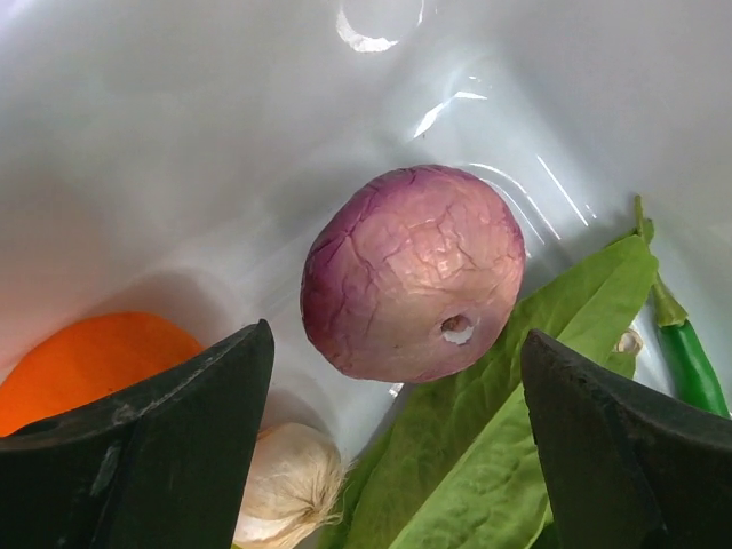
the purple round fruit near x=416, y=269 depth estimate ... 0.129 m.
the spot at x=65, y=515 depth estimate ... 0.063 m.
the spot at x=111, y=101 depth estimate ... 0.162 m.
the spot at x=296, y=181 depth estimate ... 0.186 m.
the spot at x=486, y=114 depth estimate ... 0.182 m.
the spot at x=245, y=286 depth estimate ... 0.197 m.
